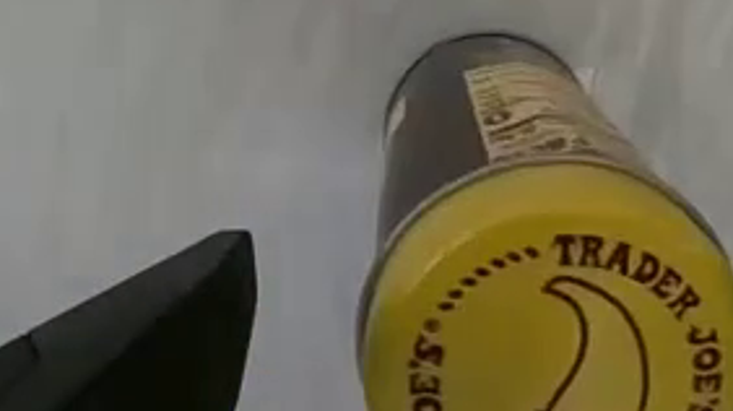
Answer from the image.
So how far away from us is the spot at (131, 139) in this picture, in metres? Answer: 0.211 metres
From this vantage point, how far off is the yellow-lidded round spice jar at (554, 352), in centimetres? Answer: 10.0 centimetres
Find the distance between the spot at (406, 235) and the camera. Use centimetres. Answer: 10.6 centimetres
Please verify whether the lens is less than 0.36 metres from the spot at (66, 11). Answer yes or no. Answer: yes
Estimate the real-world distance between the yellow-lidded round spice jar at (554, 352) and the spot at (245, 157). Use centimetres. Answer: 12.6 centimetres
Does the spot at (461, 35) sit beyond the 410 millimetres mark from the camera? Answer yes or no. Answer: no
